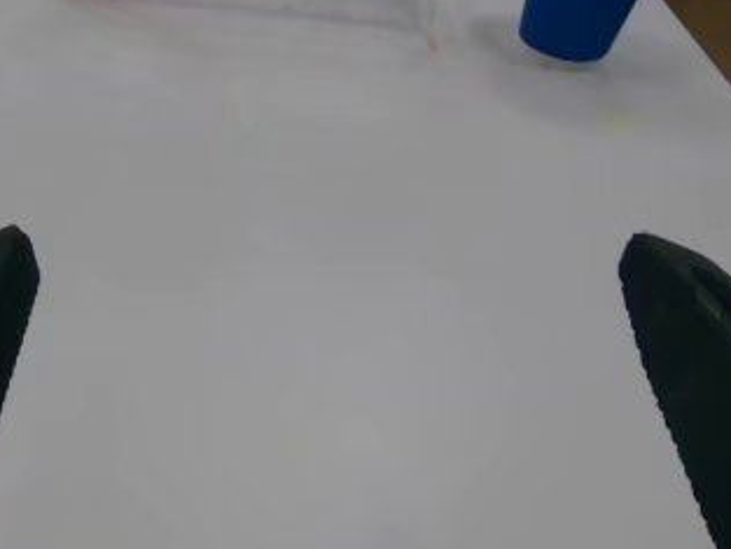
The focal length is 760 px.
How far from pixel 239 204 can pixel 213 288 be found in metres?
0.057

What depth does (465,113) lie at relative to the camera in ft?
1.479

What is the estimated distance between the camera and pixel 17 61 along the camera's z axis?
414 mm

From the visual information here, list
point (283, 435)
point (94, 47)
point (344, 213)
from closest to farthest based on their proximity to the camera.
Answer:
point (283, 435), point (344, 213), point (94, 47)

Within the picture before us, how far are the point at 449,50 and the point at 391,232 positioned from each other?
199mm

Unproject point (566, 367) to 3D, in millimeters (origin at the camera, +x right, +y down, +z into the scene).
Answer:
(80, 38, 317)

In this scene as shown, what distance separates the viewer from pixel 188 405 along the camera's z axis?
0.269 meters

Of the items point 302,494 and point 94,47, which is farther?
point 94,47

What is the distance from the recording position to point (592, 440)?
0.293 meters

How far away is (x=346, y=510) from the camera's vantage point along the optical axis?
0.252 m

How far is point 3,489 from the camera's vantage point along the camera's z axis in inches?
9.09

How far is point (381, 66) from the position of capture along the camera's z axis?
476 mm

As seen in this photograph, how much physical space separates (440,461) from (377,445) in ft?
0.075

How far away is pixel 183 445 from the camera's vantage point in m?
0.257

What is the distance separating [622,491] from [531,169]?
0.194 metres

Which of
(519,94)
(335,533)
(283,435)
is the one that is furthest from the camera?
(519,94)

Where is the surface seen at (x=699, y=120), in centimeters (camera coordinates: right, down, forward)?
(20.1, -9.3, 48.9)

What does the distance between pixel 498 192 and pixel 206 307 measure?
0.560 feet

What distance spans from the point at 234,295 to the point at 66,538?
12.1 cm

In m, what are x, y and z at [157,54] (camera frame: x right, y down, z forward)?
(-0.125, -0.132, 0.445)

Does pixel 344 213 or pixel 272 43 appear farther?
pixel 272 43

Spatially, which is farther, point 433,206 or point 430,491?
point 433,206

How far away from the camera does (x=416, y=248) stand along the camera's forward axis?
355 millimetres
